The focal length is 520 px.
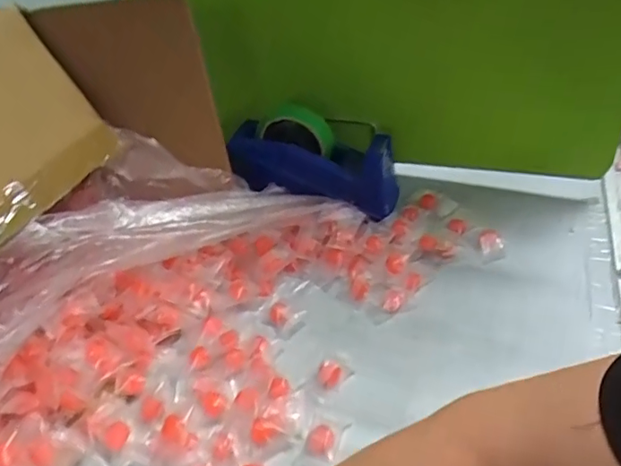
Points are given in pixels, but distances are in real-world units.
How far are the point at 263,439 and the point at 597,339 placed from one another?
326 millimetres

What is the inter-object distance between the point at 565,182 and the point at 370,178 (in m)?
0.251

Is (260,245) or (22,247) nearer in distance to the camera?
(22,247)

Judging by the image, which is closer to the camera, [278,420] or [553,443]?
[553,443]

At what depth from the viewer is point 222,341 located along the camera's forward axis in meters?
0.506

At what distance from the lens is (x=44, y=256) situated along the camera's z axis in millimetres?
434

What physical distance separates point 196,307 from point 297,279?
120mm

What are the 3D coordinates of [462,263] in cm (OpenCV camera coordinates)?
(17.2, 3.5, 58.4)

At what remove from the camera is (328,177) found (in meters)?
0.619

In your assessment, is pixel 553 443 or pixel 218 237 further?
pixel 218 237

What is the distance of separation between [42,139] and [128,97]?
0.306 feet

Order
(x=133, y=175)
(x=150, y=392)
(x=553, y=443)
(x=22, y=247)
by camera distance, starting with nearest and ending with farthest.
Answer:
(x=553, y=443)
(x=22, y=247)
(x=150, y=392)
(x=133, y=175)

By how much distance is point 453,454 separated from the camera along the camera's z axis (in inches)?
9.96

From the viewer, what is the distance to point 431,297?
21.15 inches

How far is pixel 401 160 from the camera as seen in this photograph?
2.437ft

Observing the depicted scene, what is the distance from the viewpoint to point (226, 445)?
42.9 centimetres

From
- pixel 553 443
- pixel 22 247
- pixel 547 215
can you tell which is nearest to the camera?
pixel 553 443

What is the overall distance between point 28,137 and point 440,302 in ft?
1.451

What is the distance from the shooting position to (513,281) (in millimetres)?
573

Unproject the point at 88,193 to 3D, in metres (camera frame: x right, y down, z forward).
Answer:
(-0.224, -0.040, 0.520)

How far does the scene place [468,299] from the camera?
545mm

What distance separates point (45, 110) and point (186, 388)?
0.970 feet

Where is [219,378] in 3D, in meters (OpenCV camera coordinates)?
(-0.085, 0.137, 0.484)
